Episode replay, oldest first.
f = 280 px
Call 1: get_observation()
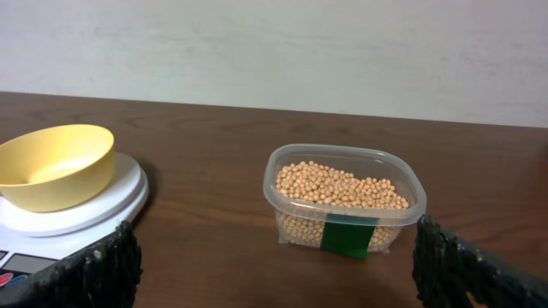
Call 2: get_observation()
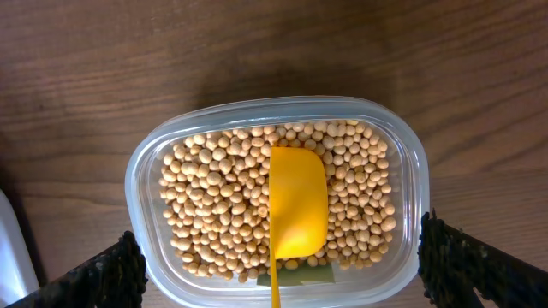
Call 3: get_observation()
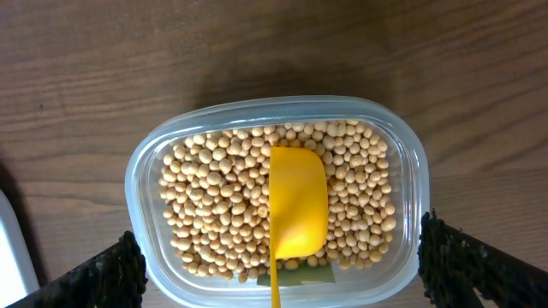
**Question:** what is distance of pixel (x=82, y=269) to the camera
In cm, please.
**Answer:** 7.3

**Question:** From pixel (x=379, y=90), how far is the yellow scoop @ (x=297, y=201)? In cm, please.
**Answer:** 10.8

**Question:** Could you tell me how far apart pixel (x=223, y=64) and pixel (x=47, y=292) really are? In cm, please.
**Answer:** 16.9

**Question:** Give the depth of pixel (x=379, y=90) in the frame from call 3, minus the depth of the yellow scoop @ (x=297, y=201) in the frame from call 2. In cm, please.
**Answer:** 5.1

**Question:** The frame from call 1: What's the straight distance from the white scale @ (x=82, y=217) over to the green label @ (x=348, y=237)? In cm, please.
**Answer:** 26.5

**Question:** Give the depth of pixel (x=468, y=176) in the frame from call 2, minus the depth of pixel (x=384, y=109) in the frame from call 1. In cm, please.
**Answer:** -38.3

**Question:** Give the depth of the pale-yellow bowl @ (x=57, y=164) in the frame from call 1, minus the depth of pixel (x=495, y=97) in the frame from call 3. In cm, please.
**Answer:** 13.3

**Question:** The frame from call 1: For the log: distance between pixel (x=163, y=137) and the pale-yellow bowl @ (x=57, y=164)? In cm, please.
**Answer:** 18.7

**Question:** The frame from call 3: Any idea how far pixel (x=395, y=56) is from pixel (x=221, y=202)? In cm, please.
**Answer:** 15.3

